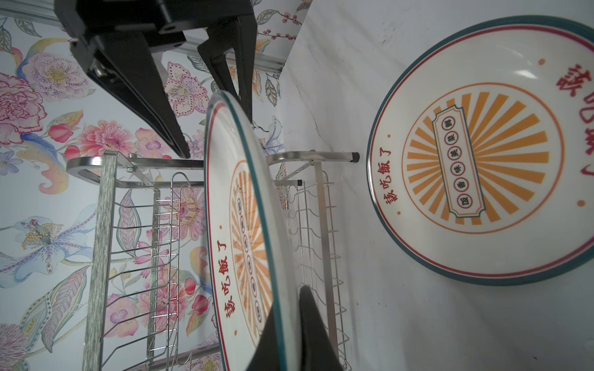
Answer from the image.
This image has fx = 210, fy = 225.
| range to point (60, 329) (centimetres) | 45.0 |
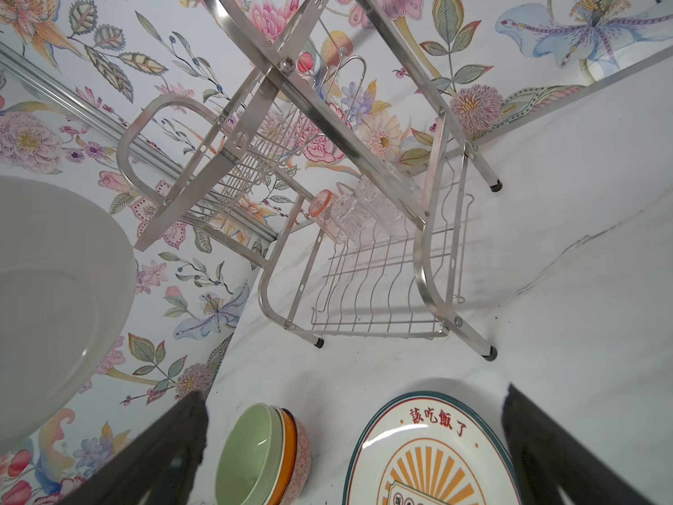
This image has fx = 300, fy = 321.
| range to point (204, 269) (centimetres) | 90.7 |
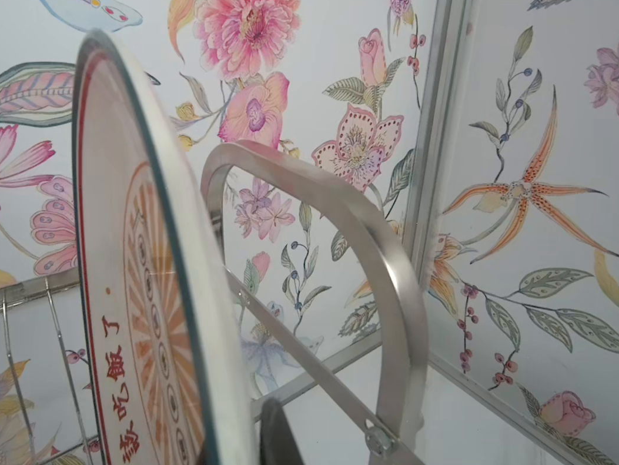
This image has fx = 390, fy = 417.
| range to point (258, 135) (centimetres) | 46.6 |
